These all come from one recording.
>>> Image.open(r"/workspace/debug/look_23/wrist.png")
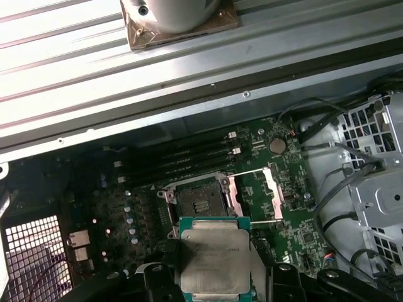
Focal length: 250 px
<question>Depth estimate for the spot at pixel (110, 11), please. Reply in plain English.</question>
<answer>Roughly 0.374 m.</answer>
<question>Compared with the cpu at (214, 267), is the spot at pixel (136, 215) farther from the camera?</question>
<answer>Yep</answer>
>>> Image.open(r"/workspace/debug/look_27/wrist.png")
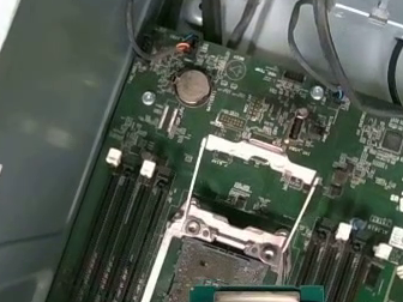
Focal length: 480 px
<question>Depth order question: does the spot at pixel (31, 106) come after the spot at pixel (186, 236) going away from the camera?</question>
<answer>Nope</answer>
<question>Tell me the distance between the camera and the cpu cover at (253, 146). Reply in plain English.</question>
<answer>Estimated at 0.282 m.</answer>
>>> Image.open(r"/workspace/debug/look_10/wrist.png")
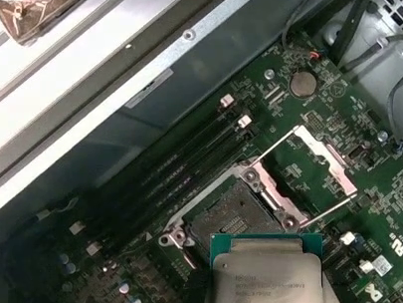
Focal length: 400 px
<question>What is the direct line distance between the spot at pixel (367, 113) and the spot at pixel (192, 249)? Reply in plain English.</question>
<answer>About 0.171 m.</answer>
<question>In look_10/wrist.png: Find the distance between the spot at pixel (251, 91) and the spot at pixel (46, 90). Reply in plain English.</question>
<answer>The distance is about 0.180 m.</answer>
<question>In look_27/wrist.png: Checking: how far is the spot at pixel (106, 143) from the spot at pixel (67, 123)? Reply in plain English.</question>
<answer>The distance is about 0.056 m.</answer>
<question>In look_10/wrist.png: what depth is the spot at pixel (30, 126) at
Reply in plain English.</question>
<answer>Around 0.172 m.</answer>
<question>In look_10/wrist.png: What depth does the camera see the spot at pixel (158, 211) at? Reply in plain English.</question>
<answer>I'd say 0.315 m.</answer>
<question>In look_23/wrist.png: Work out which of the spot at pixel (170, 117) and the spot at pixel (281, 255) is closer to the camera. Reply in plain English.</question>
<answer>The spot at pixel (170, 117), it seems.</answer>
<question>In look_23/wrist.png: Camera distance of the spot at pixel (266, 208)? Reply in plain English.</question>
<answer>Maybe 0.319 m.</answer>
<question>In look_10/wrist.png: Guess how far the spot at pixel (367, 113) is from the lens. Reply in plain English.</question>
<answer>Maybe 0.293 m.</answer>
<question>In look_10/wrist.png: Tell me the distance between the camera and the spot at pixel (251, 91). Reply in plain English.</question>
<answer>I'd say 0.309 m.</answer>
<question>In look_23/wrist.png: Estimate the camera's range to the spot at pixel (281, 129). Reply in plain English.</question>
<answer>The camera is 0.326 m from the spot at pixel (281, 129).</answer>
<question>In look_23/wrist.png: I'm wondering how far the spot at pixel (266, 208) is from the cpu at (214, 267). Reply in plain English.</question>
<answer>About 0.181 m, straight-line.</answer>
